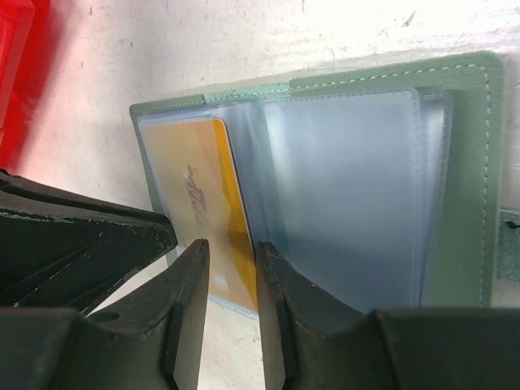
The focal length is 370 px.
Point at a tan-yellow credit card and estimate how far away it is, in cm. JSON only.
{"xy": [187, 146], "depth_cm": 15.6}
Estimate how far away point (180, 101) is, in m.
0.174
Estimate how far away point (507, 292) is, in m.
0.108
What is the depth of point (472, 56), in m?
0.095
